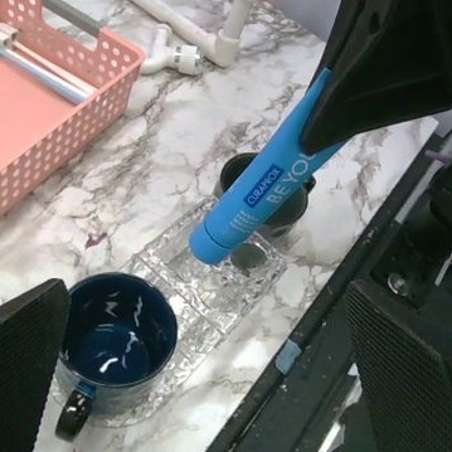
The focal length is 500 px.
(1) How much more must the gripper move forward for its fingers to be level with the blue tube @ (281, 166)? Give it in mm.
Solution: The blue tube @ (281, 166) lies ahead of the gripper tips, along the gripper axis, by 119 mm.
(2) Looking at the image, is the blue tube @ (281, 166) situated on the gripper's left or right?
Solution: With respect to the fingers, the blue tube @ (281, 166) is located on the right.
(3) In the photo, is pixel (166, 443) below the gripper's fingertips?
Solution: Yes.
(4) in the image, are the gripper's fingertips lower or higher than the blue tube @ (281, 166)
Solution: The gripper's fingertips are lower in the image.
